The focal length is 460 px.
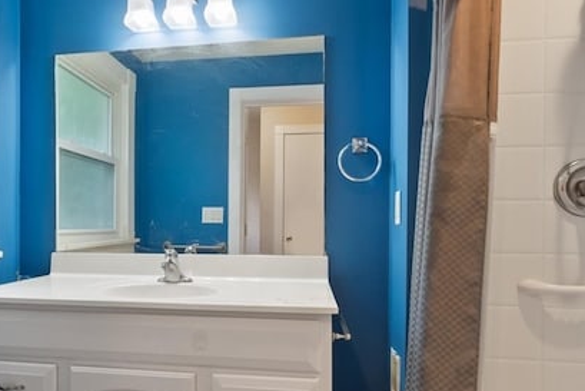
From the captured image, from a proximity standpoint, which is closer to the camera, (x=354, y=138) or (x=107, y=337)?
(x=107, y=337)

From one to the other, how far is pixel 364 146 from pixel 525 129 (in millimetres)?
547

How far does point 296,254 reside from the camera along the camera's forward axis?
1829 millimetres

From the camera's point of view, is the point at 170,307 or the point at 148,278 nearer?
the point at 170,307

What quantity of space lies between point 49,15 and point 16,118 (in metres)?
0.47

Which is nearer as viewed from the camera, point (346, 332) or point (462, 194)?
point (462, 194)

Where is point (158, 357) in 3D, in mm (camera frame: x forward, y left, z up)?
(1260, 386, -463)

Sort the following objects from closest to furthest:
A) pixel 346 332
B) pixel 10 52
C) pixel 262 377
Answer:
pixel 262 377
pixel 346 332
pixel 10 52

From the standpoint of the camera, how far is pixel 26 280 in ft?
5.84

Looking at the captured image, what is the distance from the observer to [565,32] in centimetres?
145

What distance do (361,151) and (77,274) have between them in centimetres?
125

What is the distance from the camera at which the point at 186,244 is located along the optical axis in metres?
1.86

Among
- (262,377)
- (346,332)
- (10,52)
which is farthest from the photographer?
(10,52)

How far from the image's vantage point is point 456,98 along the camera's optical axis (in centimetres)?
128

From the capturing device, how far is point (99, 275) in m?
1.82

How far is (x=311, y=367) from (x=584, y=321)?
81cm

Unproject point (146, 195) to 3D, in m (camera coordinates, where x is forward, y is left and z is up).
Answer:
(1.90, 0.62, 0.00)

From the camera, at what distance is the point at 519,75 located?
146 centimetres

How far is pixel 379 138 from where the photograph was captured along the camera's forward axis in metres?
1.85

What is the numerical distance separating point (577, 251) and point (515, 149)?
34cm

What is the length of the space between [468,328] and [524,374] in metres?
0.31

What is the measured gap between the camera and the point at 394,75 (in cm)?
181

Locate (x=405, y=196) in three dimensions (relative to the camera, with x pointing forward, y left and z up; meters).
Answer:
(1.53, -0.35, -0.01)
